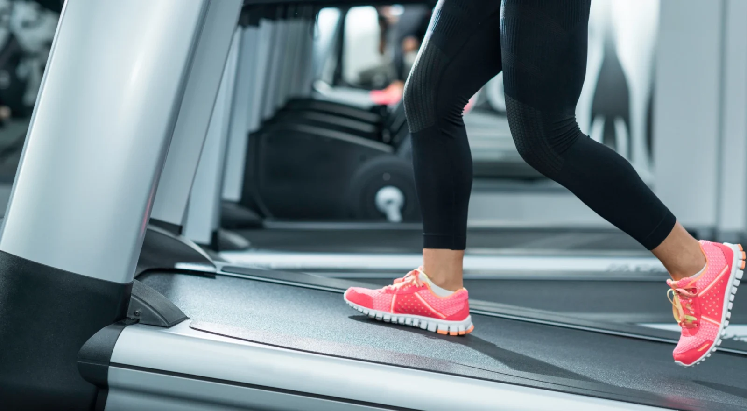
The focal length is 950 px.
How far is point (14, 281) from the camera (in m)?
1.633
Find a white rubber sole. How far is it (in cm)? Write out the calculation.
Location: (420, 321)
Opposite edges: (348, 305), (474, 329)
Size in the image = sqrt((474 - 348)^2 + (329 - 305)^2) = 128 px
True size ≈ 25.0 cm
Distance from the camera = focal length * true size / size in the image = 950 * 25.0 / 128 = 185.5 cm
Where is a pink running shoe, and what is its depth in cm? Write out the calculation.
Location: (414, 305)
Opposite edges: (346, 293), (471, 317)
Size in the image = sqrt((471 - 346)^2 + (317 - 293)^2) = 127 px
True size ≈ 24.9 cm
Distance from the camera = focal length * true size / size in the image = 950 * 24.9 / 127 = 186.3 cm
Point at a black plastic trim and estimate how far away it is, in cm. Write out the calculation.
Location: (171, 253)
Opposite edges: (143, 247), (214, 264)
Size in the image = sqrt((214 - 143)^2 + (264 - 247)^2) = 73 px
True size ≈ 17.4 cm
Distance from the camera = focal length * true size / size in the image = 950 * 17.4 / 73 = 226.4 cm
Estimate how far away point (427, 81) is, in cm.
176.3
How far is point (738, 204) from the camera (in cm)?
336.8
